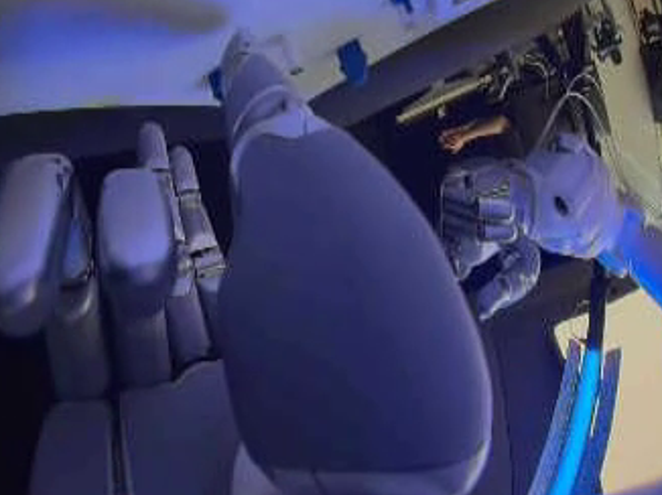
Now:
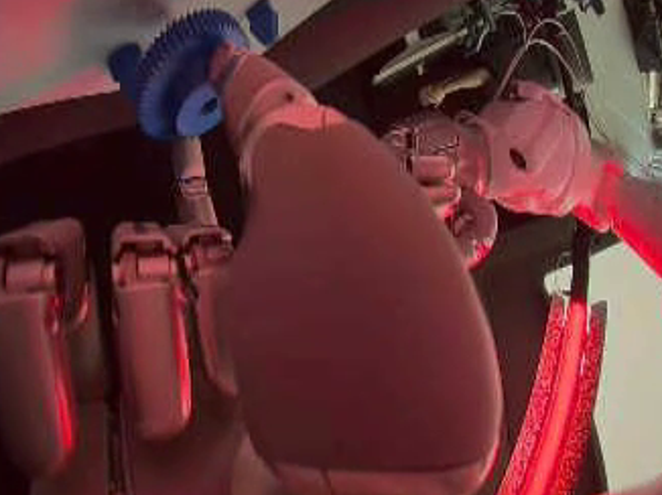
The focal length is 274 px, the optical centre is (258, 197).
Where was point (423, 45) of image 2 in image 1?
[447, 89]
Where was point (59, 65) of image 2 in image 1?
[167, 72]
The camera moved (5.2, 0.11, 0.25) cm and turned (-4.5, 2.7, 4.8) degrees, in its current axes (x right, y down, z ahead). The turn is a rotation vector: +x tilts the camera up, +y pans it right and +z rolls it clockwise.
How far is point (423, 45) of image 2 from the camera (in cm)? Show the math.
Match in image 1: (447, 89)
Lens distortion: too large to triangulate
Depth ≈ 122.7 cm
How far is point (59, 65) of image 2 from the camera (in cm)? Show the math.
Match in image 1: (167, 72)
Lens distortion: too large to triangulate
Depth ≈ 12.1 cm
